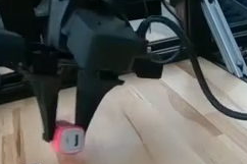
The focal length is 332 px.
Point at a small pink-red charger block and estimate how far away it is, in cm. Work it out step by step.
Location: (67, 139)
Edges: (53, 134), (84, 143)
Span in the image = sqrt((84 - 53)^2 + (143 - 134)^2) = 32 px
Actual span ≈ 3.2 cm
Distance from the camera = focal length * actual span / span in the image = 332 * 3.2 / 32 = 33.2 cm
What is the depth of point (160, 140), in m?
0.36
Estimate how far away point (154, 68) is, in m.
0.35
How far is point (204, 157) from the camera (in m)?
0.33
